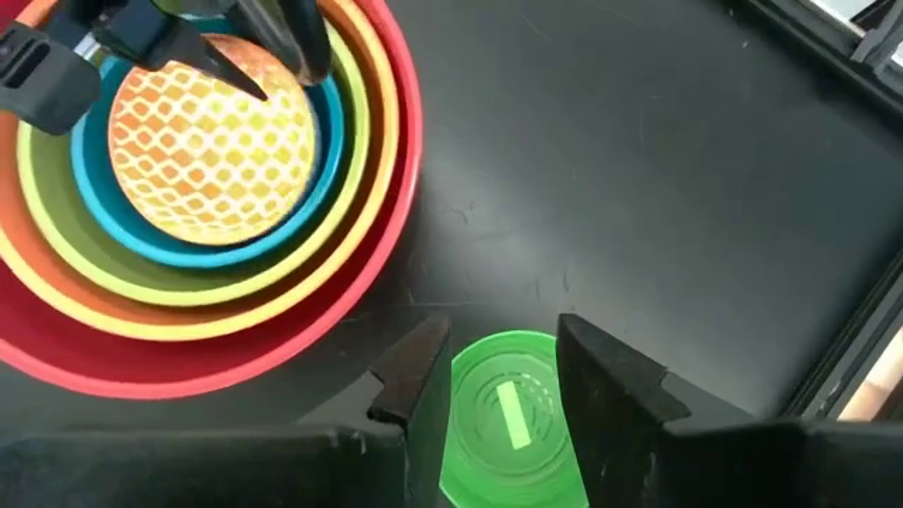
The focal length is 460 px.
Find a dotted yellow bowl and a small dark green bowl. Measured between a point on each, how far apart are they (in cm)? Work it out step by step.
Dotted yellow bowl: pixel (212, 134), depth ≈ 25.4 cm
Small dark green bowl: pixel (510, 422), depth ≈ 31.5 cm
Gap across the image ≈ 25.3 cm
Depth gap = 31.5 - 25.4 = 6.1 cm
Total distance = sqrt(gap across the image^2 + depth gap^2) = sqrt(25.3^2 + 6.1^2) = 26.0 cm
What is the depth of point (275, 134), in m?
0.258
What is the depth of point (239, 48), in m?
0.256
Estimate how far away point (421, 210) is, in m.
0.337
